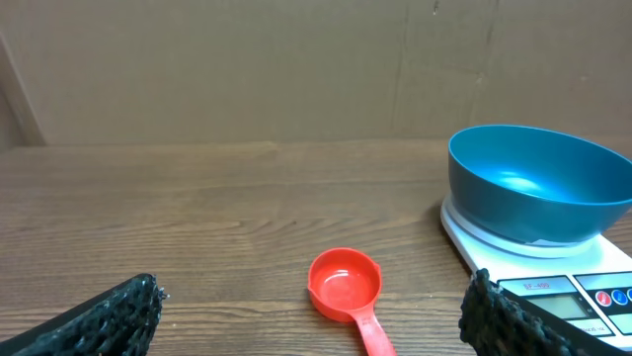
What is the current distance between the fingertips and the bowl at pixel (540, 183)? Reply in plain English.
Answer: That's about 0.388 m.
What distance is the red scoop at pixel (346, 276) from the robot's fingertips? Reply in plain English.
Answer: Around 0.219 m to the red scoop at pixel (346, 276).
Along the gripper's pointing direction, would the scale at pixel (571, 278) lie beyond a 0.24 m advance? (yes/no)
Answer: No
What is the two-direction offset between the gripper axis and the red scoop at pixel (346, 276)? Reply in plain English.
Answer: Aligning the claw with the red scoop at pixel (346, 276) in the gripper's own frame takes 0.028 m right and 0.145 m down.
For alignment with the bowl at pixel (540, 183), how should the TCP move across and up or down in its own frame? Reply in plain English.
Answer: The in-plane displacement from the gripper axis to the bowl at pixel (540, 183) amounts to 0.265 m right and 0.099 m down.
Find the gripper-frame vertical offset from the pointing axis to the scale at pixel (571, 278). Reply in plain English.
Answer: In the end effector's frame, the vertical correction needed to align with the scale at pixel (571, 278) is 0.135 m down.
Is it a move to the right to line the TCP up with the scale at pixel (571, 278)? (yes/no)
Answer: Yes
